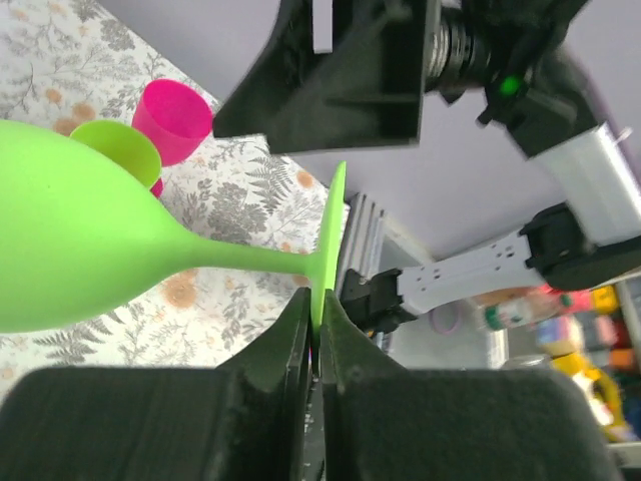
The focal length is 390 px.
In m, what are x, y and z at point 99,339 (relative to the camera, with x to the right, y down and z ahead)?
(-0.261, 0.109, 0.450)

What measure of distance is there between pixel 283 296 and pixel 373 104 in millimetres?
488

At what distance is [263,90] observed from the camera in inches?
9.60

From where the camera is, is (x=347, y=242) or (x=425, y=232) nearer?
(x=347, y=242)

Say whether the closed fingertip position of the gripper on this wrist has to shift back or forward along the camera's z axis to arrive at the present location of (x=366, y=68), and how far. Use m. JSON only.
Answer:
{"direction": "forward", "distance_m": 0.047}

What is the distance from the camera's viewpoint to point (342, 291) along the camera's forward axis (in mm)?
755

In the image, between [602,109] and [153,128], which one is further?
[153,128]

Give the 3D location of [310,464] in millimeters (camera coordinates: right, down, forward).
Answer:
(-18, 320, 566)

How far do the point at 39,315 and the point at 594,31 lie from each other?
2.438 ft

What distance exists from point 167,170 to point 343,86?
18.94 inches

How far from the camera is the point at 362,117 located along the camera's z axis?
205 mm

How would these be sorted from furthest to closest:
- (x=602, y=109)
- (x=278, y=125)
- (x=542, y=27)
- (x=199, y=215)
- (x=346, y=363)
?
(x=199, y=215) → (x=602, y=109) → (x=542, y=27) → (x=278, y=125) → (x=346, y=363)

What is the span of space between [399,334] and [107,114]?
65.7cm

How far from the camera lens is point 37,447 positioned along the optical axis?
30 millimetres

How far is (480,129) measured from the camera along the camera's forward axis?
728mm

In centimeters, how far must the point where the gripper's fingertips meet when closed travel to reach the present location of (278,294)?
51.1

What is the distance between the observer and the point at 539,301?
3.104 feet

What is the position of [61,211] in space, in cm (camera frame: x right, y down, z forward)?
(-8.0, -1.0, 11.8)

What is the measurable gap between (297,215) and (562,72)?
0.533 metres

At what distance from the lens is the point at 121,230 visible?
126mm

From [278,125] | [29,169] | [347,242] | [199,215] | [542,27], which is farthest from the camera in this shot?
[347,242]

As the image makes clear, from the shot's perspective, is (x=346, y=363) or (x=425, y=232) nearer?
(x=346, y=363)

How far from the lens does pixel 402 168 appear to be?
2.732 ft

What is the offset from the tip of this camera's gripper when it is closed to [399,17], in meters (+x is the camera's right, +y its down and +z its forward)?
(0.041, -0.131, 0.041)

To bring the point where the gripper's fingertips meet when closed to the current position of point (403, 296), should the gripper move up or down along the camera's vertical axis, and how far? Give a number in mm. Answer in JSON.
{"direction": "down", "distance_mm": 59}

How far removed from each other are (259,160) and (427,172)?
1.155ft

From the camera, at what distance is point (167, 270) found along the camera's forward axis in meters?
0.137
